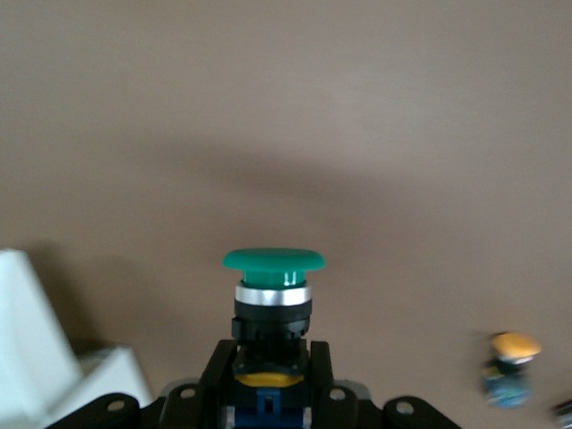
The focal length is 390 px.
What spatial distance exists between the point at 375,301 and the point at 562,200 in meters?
0.228

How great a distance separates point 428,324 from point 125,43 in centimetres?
45.7

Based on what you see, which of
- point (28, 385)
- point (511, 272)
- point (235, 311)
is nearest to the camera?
point (235, 311)

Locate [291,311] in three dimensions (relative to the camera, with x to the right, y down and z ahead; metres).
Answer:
(0.002, 0.036, 0.144)

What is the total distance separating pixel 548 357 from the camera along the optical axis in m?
0.441

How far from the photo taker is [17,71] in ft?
1.432

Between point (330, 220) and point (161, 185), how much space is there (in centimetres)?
19.4

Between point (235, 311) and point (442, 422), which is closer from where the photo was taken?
point (442, 422)

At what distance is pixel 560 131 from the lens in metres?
0.390

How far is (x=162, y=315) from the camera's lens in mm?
481

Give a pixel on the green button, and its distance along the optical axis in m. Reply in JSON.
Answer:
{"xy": [273, 266], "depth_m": 0.144}

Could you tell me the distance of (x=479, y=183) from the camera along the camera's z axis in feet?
1.343

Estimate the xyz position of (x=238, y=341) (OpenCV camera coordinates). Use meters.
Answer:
(-0.018, 0.048, 0.146)

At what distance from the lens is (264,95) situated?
414mm

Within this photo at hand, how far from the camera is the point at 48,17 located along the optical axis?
421mm

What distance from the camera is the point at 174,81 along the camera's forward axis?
1.381 ft

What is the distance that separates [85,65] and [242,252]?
377 mm

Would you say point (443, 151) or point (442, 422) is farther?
point (443, 151)
